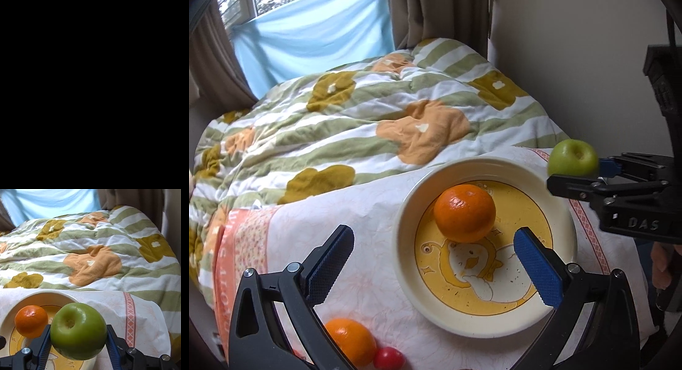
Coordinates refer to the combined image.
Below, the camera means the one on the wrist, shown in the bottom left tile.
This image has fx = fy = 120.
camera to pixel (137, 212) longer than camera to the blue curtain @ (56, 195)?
No.

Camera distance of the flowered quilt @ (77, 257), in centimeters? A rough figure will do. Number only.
60

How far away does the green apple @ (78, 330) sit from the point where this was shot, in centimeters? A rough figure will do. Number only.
8

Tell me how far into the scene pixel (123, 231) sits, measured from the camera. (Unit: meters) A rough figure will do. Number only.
0.73

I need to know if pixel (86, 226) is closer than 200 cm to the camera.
Yes.

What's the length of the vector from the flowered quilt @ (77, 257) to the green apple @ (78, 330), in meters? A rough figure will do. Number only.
0.55

